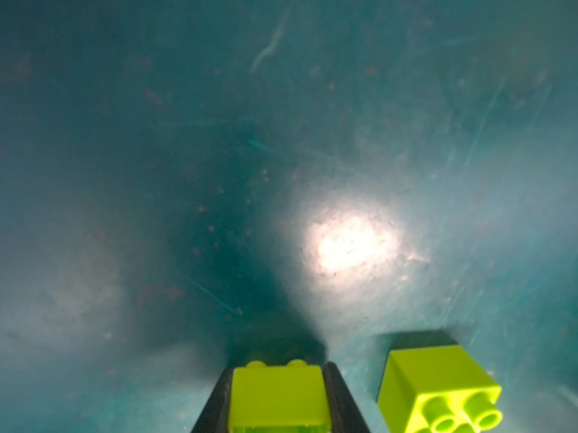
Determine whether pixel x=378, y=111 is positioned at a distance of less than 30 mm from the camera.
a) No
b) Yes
a) No
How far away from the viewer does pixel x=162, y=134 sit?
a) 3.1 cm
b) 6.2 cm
b) 6.2 cm
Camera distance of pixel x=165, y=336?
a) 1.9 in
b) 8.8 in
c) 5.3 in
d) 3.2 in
d) 3.2 in
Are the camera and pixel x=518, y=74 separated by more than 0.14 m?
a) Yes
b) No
b) No
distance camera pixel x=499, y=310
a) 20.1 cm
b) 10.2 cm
b) 10.2 cm
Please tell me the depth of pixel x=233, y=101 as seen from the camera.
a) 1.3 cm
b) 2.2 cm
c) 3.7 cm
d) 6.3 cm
d) 6.3 cm
